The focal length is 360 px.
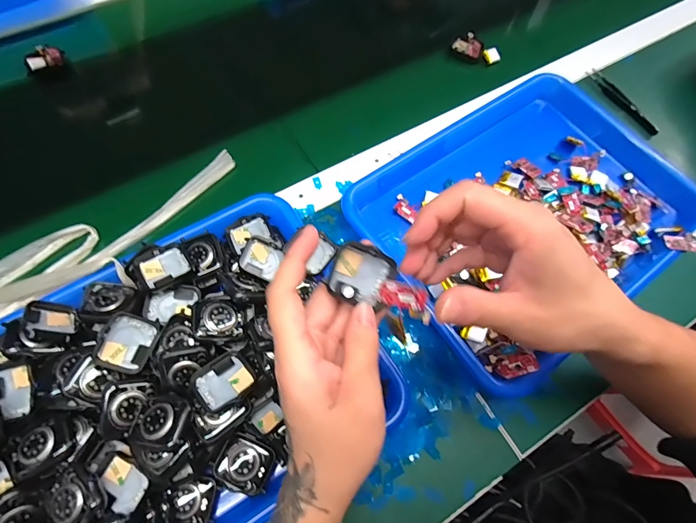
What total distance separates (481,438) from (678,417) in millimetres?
144

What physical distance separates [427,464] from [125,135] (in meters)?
1.04

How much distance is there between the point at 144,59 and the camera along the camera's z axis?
0.77 metres

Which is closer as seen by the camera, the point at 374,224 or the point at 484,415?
the point at 484,415

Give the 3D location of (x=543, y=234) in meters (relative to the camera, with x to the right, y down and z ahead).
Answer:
(0.102, -0.014, 0.189)

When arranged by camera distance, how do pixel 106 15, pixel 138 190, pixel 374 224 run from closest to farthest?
pixel 374 224
pixel 106 15
pixel 138 190

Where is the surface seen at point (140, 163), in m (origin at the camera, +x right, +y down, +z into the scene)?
(-0.572, -0.270, 0.986)

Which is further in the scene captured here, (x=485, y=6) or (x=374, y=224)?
(x=485, y=6)

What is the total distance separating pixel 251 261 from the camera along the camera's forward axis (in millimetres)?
325

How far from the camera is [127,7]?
2.351 ft

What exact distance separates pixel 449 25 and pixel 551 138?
869 millimetres

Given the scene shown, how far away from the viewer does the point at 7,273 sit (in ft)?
1.11

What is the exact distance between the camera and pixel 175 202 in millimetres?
379

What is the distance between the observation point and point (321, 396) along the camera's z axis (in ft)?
0.61

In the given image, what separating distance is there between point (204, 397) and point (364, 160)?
11.70 inches

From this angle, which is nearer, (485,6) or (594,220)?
(594,220)

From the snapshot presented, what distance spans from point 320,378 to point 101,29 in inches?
27.42

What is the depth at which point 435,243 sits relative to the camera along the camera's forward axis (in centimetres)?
23.4

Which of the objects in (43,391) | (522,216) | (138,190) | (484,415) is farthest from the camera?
(138,190)

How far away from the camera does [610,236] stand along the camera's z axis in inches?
13.96

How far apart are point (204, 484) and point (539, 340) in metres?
0.27

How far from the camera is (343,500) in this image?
0.629ft

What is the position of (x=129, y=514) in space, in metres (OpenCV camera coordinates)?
(-0.154, 0.177, 0.242)
